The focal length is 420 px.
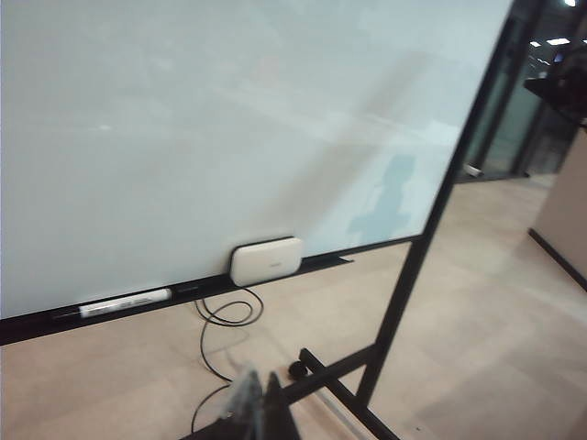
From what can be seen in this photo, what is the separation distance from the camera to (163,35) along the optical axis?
424 millimetres

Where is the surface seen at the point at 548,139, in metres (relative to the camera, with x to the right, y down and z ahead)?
(2.849, -0.942, 4.837)

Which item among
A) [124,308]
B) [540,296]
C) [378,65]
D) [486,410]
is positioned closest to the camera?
[124,308]

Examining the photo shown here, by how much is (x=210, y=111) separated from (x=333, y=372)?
28.80 inches

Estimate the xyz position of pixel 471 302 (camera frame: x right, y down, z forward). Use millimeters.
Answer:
(866, 416, 2126)

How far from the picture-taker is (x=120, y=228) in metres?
0.483

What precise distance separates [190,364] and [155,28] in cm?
115.2

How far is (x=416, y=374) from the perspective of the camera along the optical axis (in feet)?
5.038

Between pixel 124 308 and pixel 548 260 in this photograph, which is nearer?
pixel 124 308

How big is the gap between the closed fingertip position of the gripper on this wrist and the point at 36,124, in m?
0.395

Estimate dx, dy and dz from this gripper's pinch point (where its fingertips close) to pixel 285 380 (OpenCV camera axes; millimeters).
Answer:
(-42, 484, 1268)

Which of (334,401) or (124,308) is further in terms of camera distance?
(334,401)

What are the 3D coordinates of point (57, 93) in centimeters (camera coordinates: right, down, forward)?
(-22.6, -11.8, 38.7)

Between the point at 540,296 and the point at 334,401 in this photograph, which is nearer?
the point at 334,401

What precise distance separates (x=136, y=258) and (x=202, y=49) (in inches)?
10.21

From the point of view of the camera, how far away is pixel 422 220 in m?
0.948

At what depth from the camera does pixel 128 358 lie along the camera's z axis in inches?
51.54

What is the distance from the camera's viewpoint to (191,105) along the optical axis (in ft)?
1.556

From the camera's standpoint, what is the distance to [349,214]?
0.759 m

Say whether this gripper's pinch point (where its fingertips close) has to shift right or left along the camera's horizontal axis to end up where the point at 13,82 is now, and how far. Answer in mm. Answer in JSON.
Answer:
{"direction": "left", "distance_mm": 241}

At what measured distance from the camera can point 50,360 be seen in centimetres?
124.3

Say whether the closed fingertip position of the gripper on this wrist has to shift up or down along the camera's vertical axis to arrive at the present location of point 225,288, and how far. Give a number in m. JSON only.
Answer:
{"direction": "down", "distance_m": 0.060}

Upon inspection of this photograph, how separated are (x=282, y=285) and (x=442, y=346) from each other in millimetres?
726

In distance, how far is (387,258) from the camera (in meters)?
2.416

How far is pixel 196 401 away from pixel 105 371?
293 mm

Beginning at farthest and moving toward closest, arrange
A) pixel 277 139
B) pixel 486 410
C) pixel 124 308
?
1. pixel 486 410
2. pixel 277 139
3. pixel 124 308

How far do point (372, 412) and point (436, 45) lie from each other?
979 millimetres
